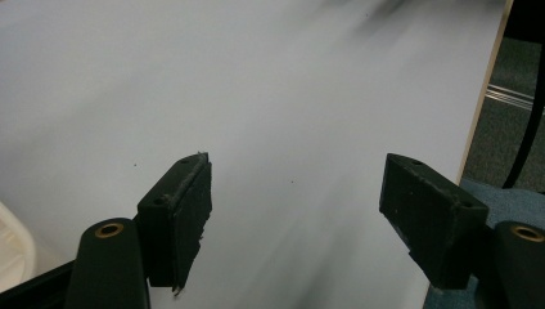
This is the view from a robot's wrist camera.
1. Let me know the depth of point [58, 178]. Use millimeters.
173 mm
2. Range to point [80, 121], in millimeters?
203 mm
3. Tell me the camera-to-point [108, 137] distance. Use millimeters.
192 mm
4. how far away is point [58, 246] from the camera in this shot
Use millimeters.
145 mm
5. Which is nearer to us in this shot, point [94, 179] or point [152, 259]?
point [152, 259]
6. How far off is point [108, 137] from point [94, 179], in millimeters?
35 mm
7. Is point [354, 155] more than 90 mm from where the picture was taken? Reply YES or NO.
YES
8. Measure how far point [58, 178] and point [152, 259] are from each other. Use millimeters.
146 mm
